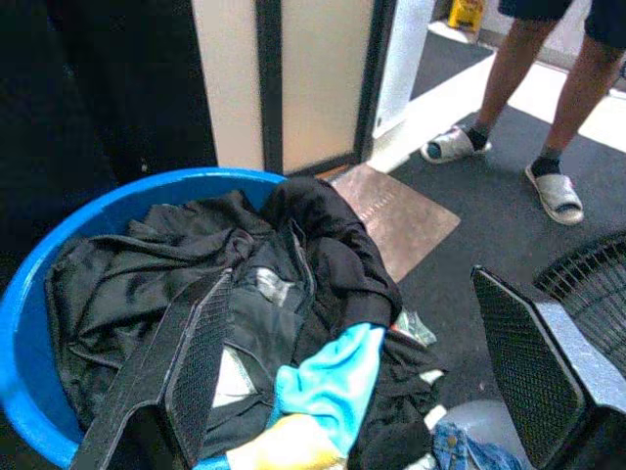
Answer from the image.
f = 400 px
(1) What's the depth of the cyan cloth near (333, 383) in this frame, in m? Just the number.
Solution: 0.279
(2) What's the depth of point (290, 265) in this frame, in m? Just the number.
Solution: 0.433
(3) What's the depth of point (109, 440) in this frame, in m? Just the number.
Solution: 0.062
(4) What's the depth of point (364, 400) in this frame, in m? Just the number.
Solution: 0.283
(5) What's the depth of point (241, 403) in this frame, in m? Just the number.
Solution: 0.334
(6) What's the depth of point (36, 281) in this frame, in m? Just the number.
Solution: 0.339
